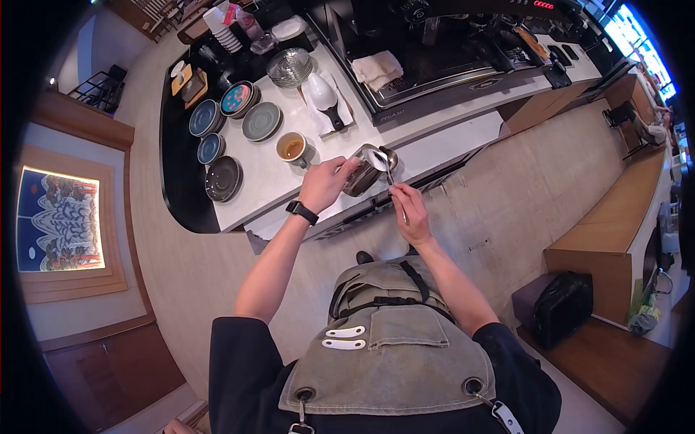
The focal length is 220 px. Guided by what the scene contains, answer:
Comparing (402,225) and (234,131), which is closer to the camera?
(402,225)

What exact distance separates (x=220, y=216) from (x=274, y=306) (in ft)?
1.437

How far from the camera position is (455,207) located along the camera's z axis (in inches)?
54.97

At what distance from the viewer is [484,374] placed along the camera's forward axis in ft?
0.580

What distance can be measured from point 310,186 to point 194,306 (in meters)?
2.089

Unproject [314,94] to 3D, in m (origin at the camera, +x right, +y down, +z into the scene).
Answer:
(-0.122, -0.359, 0.563)

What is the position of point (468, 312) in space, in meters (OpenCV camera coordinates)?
(0.233, 0.194, 0.391)

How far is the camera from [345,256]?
1452mm

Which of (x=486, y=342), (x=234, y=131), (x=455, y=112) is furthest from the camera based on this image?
(x=234, y=131)

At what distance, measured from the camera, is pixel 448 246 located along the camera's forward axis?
138.7cm

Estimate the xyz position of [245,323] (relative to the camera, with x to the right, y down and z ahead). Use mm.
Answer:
(-188, 177, 314)

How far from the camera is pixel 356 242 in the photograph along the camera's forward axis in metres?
1.458

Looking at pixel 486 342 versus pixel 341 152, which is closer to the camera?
pixel 486 342

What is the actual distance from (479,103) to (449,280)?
0.552m

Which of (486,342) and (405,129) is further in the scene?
(405,129)

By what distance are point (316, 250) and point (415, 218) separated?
3.743 feet

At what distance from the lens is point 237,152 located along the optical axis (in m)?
0.636

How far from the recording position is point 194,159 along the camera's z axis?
60.1 cm

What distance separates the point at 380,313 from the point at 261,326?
0.211m

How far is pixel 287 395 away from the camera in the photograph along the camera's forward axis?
0.609 feet

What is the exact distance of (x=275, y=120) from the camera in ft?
1.996

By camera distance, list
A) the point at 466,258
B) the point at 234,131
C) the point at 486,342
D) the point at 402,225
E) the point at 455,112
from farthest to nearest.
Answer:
the point at 466,258 > the point at 234,131 > the point at 455,112 > the point at 402,225 > the point at 486,342

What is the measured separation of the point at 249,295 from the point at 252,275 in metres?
0.037
